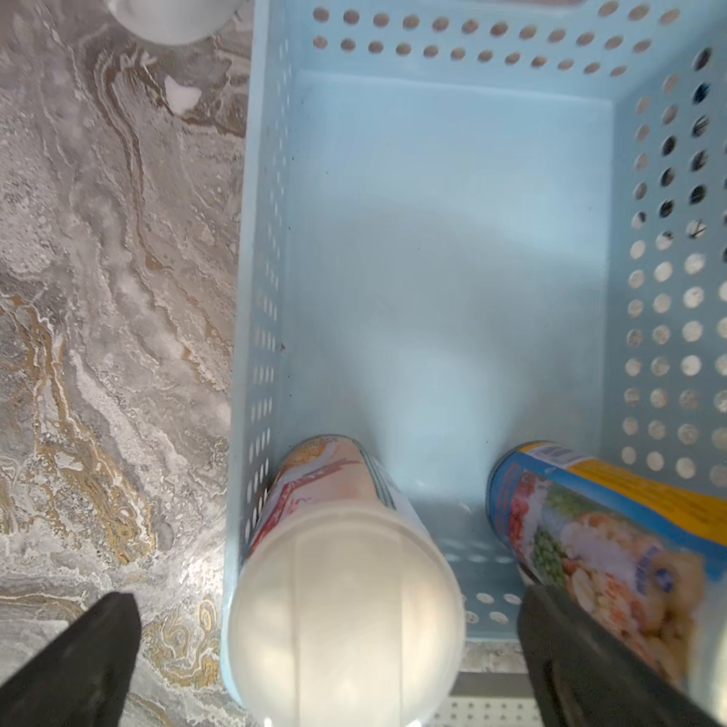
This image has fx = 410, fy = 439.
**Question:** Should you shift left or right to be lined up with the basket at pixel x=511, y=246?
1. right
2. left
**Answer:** 1

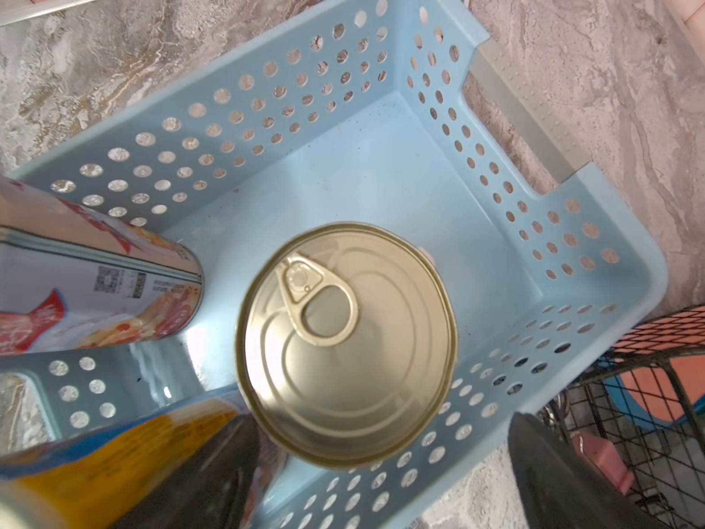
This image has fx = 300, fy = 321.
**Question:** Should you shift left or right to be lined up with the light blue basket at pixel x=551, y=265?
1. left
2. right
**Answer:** 2

